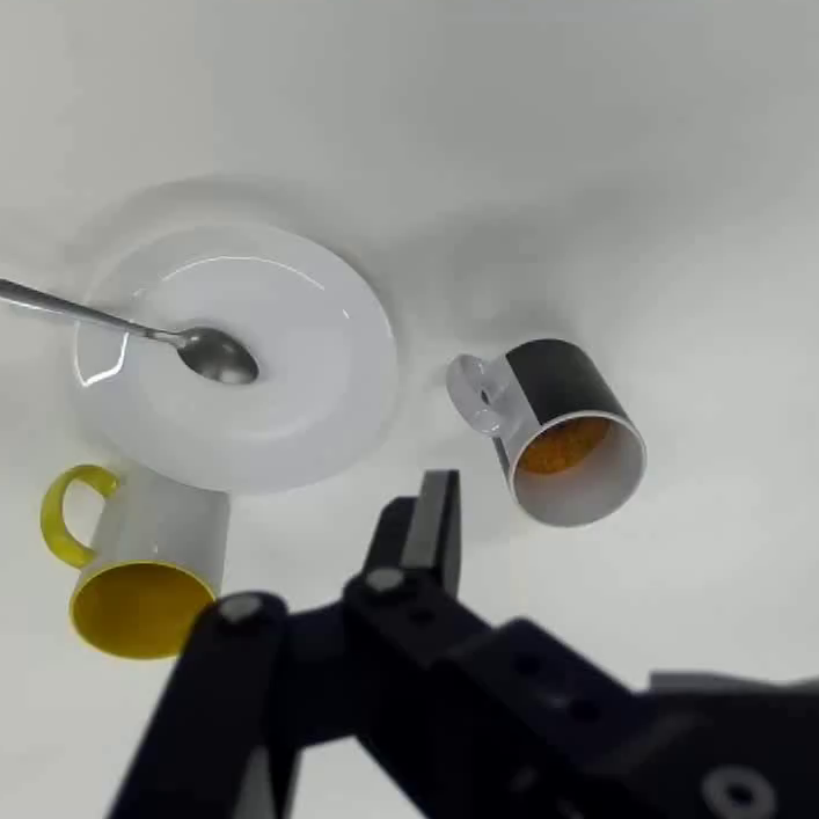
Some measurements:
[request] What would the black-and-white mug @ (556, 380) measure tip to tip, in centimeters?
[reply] About 12.8 centimeters.
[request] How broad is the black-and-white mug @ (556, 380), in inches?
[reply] About 3.2 inches.
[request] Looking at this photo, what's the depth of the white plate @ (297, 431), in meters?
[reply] About 0.537 meters.
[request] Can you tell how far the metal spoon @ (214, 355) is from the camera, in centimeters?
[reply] About 48.8 centimeters.
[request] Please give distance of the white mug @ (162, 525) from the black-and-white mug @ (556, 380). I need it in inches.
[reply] About 10.1 inches.
